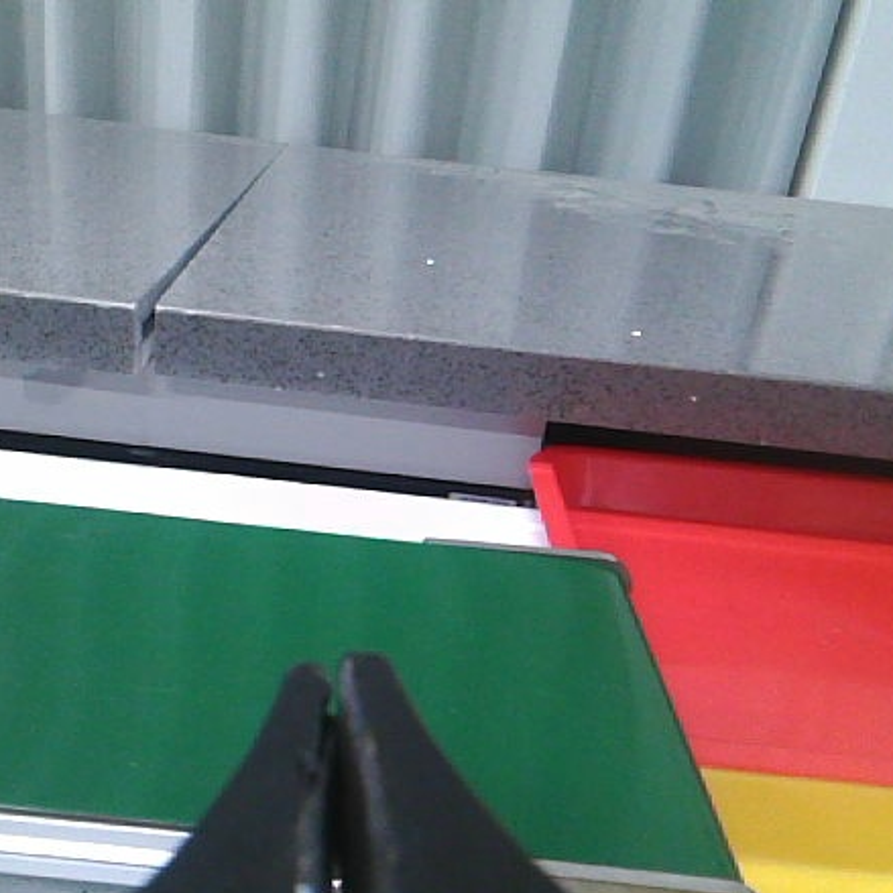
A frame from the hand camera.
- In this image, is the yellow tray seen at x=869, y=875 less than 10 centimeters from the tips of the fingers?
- No
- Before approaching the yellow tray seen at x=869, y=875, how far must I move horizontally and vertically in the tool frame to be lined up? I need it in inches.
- 6.9 inches right / 7.0 inches down
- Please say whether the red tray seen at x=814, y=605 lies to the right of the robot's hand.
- Yes
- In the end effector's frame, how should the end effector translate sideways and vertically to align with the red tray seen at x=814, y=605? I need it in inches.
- 9.1 inches right / 6.6 inches down
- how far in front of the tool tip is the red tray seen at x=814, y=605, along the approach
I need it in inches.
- Around 13.5 inches
